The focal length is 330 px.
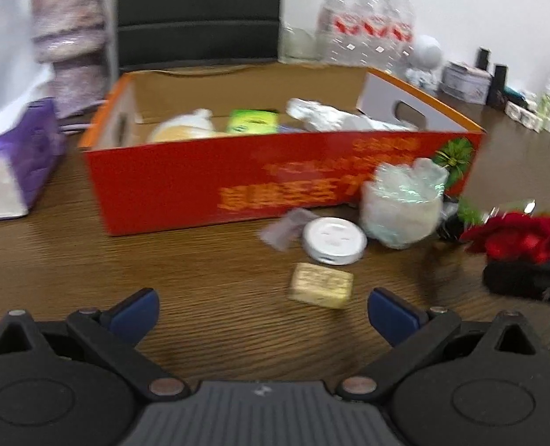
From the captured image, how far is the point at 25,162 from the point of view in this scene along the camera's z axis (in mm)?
227

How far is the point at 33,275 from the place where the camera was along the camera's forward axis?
0.185 meters

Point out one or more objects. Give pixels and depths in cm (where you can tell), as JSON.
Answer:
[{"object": "green packet", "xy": [253, 121], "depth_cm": 33.9}, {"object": "crumpled clear plastic wrapper", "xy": [400, 204]}, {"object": "round white tin", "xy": [334, 241], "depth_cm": 21.9}, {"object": "small gold block", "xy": [321, 285], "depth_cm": 18.6}, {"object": "greyish scrap", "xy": [286, 228], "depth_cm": 24.0}, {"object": "orange-red cardboard box", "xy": [196, 188], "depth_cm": 21.4}]

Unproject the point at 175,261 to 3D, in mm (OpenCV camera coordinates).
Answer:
(-66, 25, 210)

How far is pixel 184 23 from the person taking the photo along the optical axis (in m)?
0.415

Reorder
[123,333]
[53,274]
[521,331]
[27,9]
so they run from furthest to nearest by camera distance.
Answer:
[27,9], [53,274], [123,333], [521,331]

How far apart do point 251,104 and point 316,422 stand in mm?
415

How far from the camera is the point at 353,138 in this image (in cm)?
22.1

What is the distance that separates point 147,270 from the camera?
0.664ft

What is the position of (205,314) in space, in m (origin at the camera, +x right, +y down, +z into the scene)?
(-0.039, 0.052, 0.179)

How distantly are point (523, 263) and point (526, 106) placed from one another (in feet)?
2.667

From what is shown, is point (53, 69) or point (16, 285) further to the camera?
point (53, 69)

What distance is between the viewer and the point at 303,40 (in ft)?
1.810

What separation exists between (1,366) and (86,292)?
143mm

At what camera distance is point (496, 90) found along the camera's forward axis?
2.053 feet

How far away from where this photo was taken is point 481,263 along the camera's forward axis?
0.220m

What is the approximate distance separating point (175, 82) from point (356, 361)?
1.199 feet

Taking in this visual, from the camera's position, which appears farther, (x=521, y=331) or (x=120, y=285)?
(x=120, y=285)
